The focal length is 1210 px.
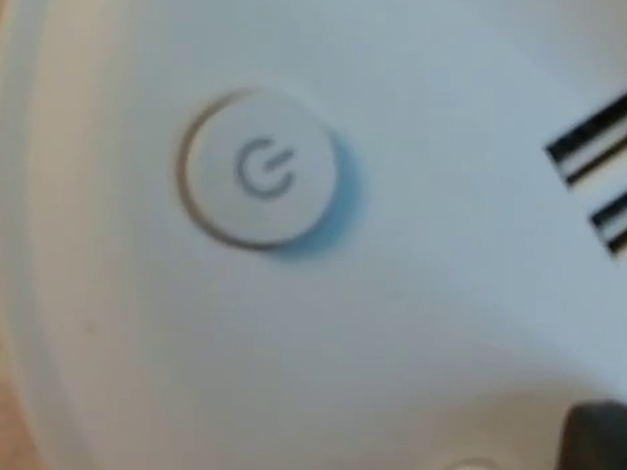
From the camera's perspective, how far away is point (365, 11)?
122 millimetres

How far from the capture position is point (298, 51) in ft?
0.39

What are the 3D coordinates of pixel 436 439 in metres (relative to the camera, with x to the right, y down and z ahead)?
(0.012, 0.020, 0.124)

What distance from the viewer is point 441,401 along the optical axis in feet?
0.41

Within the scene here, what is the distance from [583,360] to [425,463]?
19mm

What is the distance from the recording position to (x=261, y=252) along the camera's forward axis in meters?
0.12

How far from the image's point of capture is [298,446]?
4.74 inches

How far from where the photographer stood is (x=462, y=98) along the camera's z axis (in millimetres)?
124

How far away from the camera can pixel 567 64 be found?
0.416 feet

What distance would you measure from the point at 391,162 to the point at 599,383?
3.1cm

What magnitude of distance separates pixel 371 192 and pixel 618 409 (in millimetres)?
32

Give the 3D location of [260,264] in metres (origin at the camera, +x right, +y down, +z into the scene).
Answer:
(-0.005, 0.003, 0.119)

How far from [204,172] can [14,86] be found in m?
0.02

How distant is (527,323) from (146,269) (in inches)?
1.53

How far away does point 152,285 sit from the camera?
0.384ft

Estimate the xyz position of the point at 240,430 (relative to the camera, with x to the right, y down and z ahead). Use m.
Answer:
(-0.007, 0.019, 0.119)

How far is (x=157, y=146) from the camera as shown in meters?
0.12
